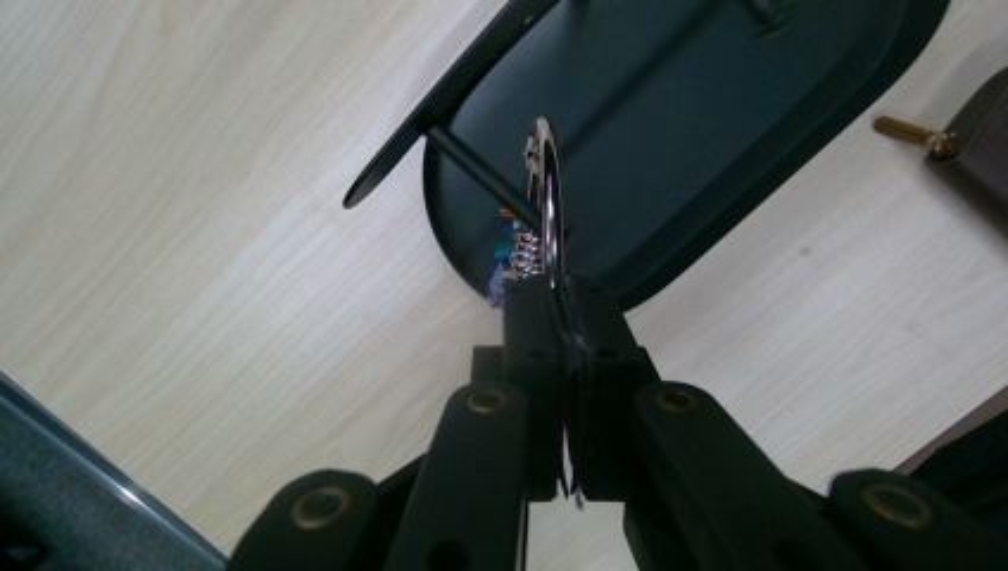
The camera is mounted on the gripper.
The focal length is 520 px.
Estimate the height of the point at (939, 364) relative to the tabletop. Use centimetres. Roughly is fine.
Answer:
~0 cm
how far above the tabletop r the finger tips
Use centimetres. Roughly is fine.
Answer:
~19 cm
